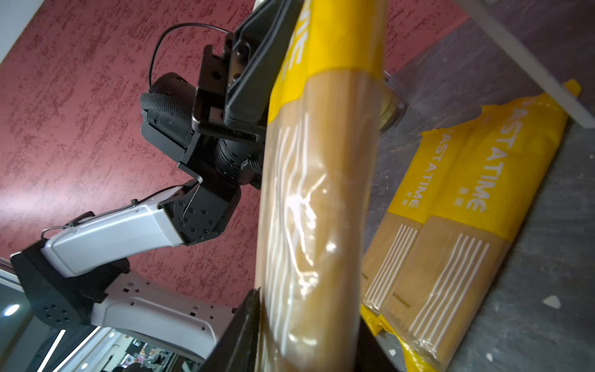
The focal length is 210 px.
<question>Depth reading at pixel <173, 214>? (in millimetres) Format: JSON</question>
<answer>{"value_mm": 233}</answer>
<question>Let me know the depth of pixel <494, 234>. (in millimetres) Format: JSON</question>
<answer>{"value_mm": 196}</answer>
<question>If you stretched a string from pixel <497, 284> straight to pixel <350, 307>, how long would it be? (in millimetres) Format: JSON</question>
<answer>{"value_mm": 227}</answer>
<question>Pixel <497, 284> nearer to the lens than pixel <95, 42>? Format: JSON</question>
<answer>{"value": true}</answer>
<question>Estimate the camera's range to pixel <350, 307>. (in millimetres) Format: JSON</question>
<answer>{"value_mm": 56}</answer>
